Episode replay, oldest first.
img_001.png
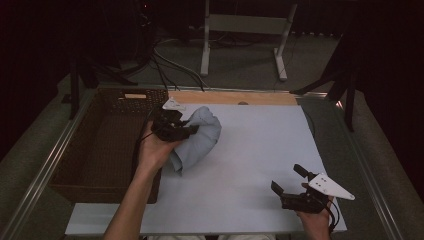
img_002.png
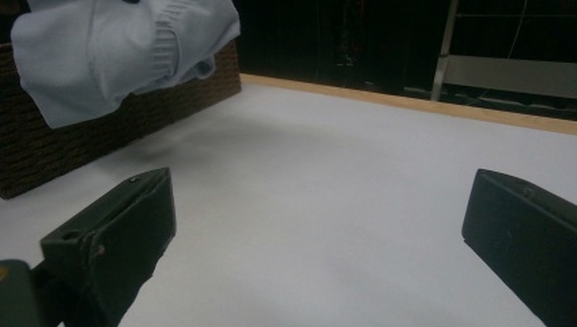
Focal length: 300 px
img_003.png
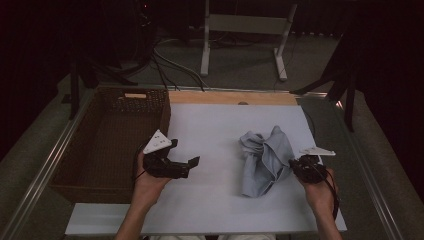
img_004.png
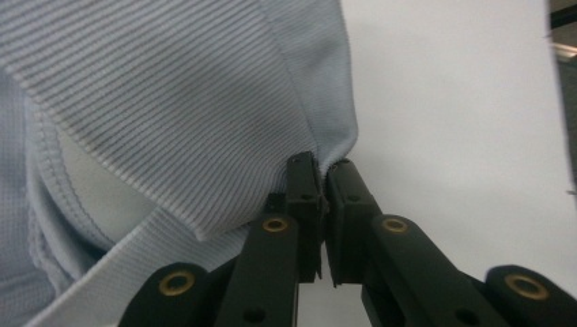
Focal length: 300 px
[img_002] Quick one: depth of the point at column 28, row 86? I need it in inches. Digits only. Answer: 9.3
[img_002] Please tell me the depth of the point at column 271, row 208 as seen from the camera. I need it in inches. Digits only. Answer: 11.1
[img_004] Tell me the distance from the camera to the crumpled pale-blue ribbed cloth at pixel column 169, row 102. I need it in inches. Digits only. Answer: 3.1
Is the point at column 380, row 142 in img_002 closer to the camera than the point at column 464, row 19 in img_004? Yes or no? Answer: No
